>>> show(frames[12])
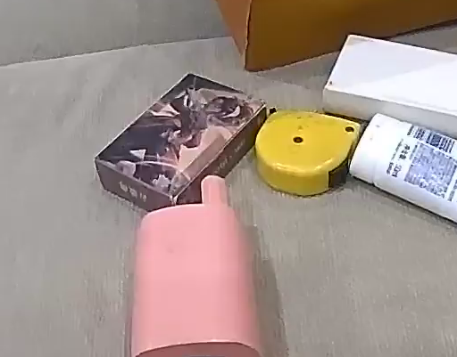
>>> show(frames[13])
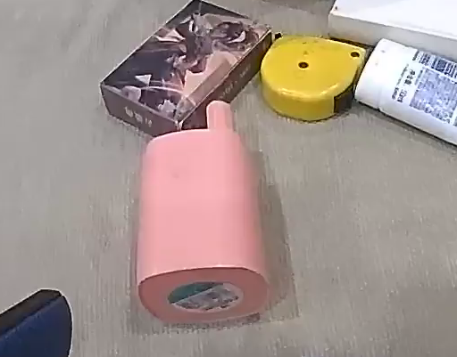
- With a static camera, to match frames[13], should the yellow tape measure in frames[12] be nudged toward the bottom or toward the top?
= toward the top
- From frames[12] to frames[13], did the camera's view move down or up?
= down
